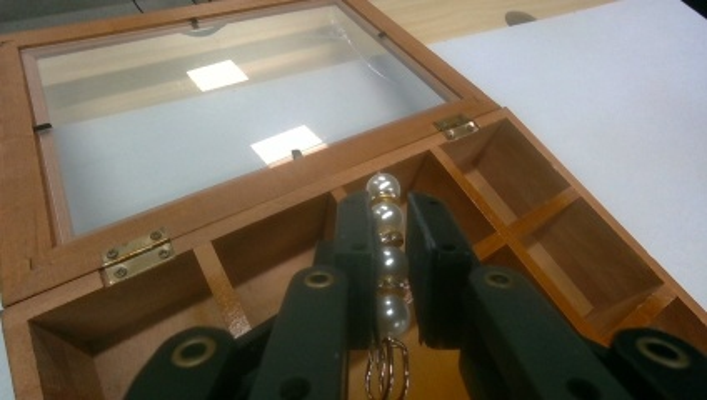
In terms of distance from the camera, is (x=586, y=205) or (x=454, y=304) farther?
(x=586, y=205)

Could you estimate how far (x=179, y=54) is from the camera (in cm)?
26.0

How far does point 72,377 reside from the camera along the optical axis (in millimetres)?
136

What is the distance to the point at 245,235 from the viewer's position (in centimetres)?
16.2

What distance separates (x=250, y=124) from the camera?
244mm

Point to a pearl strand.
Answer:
[387,250]

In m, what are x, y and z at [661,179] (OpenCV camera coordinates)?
(0.253, -0.017, 0.295)

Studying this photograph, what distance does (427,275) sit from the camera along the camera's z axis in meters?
0.08

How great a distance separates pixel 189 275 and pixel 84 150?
117 millimetres

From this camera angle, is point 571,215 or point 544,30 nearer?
point 571,215

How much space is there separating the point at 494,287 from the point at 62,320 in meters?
0.15

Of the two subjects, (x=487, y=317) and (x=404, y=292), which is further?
(x=404, y=292)

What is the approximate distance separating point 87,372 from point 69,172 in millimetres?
115

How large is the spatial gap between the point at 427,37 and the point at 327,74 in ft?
0.37

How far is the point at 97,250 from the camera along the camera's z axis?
0.459 ft

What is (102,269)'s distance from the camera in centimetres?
13.6

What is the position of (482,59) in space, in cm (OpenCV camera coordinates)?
(11.7, -12.8, 32.7)

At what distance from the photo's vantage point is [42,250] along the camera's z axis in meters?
0.14
